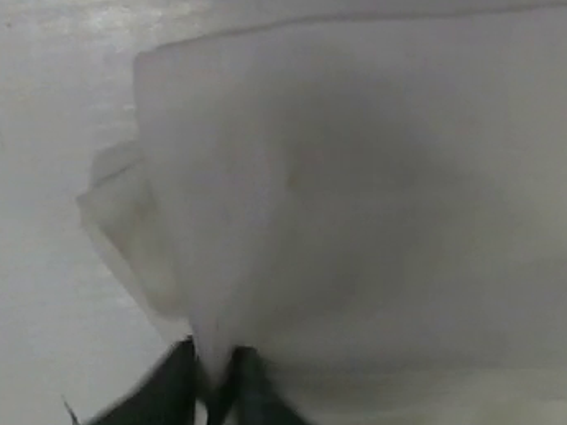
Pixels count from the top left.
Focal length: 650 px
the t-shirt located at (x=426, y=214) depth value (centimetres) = 16.8
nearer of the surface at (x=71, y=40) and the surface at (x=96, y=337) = surface at (x=71, y=40)
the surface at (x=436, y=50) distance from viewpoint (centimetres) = 15.5
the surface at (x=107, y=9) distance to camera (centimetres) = 15.0
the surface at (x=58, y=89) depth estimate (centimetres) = 15.6
